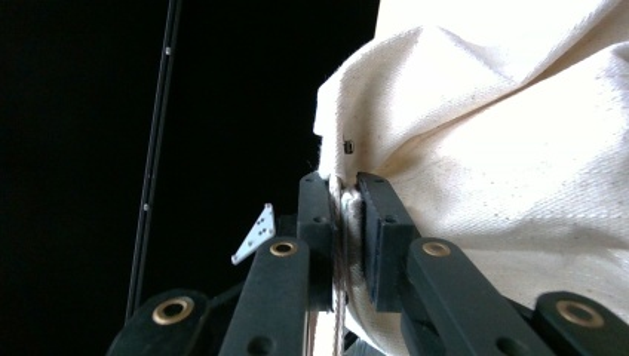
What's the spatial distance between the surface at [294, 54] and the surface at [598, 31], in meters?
1.340
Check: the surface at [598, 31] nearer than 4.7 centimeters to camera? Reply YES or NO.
NO
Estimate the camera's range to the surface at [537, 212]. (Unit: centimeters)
11.5
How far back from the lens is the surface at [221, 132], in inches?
48.5
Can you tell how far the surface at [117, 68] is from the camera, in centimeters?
105.9
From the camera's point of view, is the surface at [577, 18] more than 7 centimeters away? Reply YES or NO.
YES
